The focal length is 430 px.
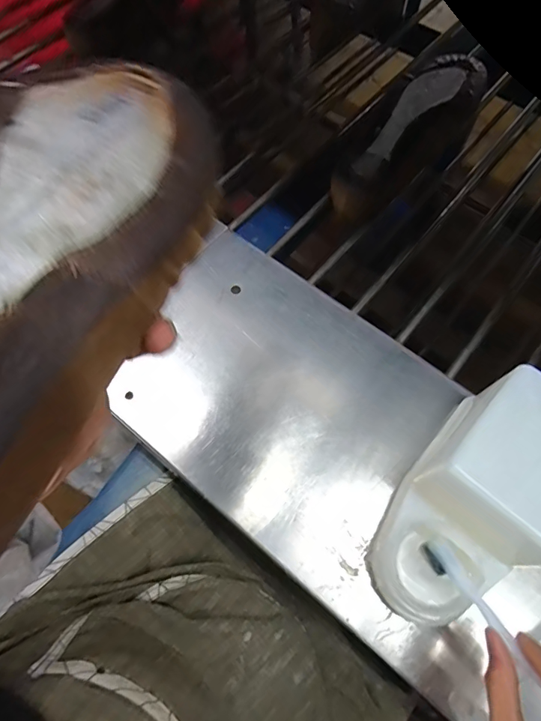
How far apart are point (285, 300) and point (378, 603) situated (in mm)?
296

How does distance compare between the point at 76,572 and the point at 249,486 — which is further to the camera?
the point at 76,572

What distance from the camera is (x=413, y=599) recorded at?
327 mm

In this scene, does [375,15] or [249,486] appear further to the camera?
[375,15]

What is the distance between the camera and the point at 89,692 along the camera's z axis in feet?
1.068

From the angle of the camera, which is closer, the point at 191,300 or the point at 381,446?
the point at 381,446

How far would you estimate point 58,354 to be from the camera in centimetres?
11.7

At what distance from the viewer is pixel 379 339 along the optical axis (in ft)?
1.470

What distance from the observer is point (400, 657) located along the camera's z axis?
33.7cm

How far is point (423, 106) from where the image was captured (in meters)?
0.549

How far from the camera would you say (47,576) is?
0.433 metres

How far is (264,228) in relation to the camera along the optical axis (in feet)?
2.454

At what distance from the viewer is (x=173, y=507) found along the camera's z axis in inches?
18.97

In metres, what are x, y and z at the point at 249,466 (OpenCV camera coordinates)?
(-0.019, 0.098, 0.399)

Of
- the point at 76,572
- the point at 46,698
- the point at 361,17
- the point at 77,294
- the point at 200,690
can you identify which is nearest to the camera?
the point at 77,294

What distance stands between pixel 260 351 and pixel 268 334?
0.80 inches

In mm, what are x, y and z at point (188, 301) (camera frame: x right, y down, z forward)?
(-86, -62, 455)

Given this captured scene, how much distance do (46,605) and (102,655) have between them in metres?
0.095

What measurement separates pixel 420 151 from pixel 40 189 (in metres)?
0.548

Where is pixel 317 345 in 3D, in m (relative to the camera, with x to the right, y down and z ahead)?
(0.049, -0.016, 0.449)

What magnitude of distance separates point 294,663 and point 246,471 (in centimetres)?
18.8

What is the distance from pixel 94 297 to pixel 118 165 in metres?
0.062

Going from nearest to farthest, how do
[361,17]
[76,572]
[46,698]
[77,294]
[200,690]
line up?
[77,294], [46,698], [200,690], [76,572], [361,17]
